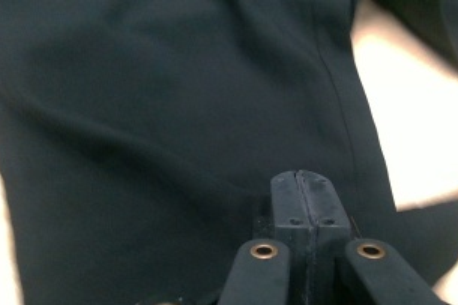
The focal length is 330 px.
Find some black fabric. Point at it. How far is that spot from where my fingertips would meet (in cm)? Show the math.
Where the fingertips would meet: at (292, 202), depth ≈ 11.4 cm
Black fabric: at (159, 101), depth ≈ 18.6 cm
Forward = object depth − fingertip depth = 18.6 − 11.4 = 7.2 cm
Right of the fingertips ≈ -6.9 cm
Down from the fingertips ≈ -5.3 cm
Total distance = √(forward² + right² + down²) = √(7.2² + (-6.9)² + (-5.3)²) = 11.3 cm
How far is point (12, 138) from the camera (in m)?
0.172
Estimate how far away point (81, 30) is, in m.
0.198
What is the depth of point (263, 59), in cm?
20.7
